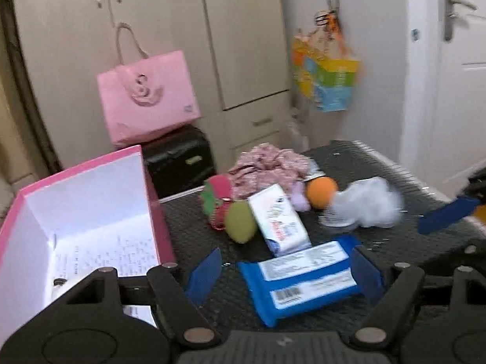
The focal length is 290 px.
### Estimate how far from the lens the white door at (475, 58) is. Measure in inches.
Roughly 33in from the viewpoint.

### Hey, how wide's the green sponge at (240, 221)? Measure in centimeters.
Something like 4cm.

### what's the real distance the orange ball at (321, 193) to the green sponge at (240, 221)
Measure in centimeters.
Best guess: 11cm.

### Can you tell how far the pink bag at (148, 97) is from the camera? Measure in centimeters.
Estimated at 87cm.

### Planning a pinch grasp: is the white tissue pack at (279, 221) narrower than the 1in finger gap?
No

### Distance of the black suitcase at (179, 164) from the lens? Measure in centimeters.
Around 92cm.

